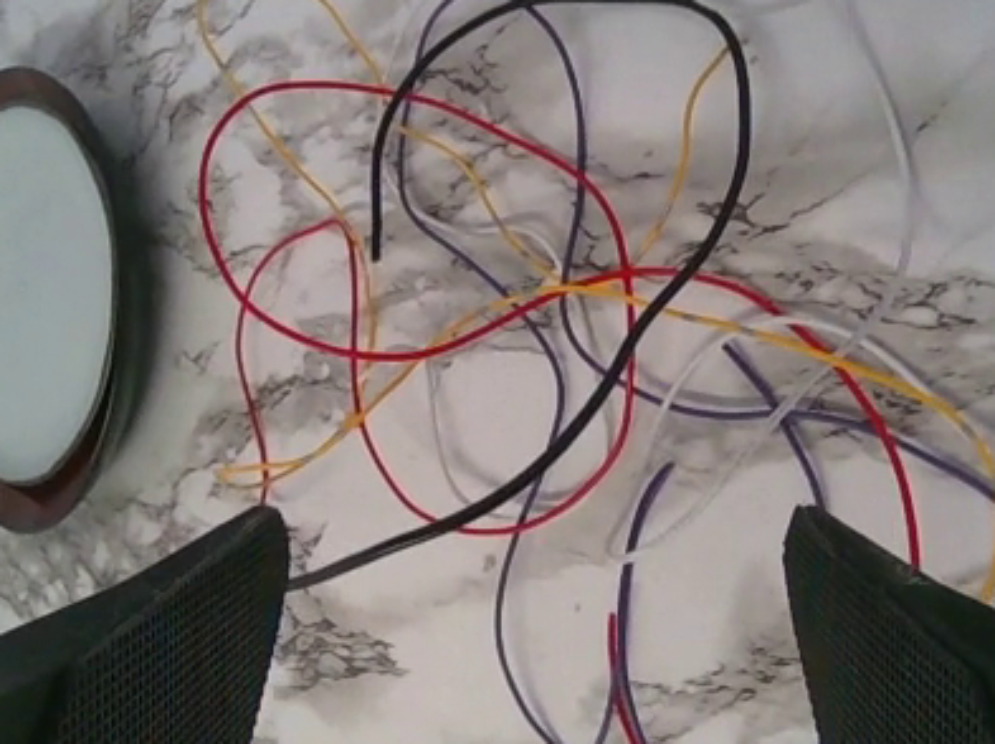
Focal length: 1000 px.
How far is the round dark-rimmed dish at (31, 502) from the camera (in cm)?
42.5
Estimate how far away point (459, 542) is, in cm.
30.0
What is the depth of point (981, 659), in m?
0.087
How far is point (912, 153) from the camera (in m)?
0.209
